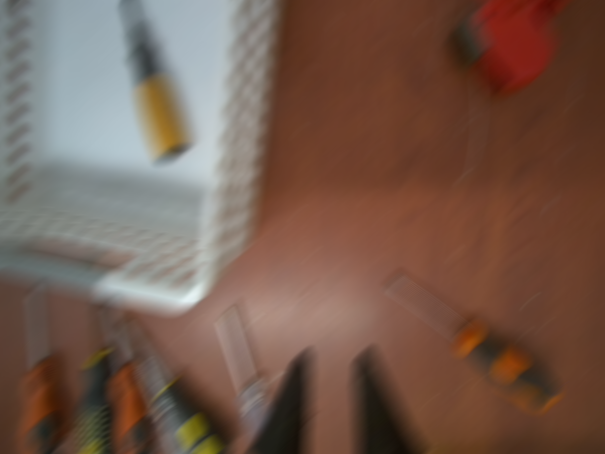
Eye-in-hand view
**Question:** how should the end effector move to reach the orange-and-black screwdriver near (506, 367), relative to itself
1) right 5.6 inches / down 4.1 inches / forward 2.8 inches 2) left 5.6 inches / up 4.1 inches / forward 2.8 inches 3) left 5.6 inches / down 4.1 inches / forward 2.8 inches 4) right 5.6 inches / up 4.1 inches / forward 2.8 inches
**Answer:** 1

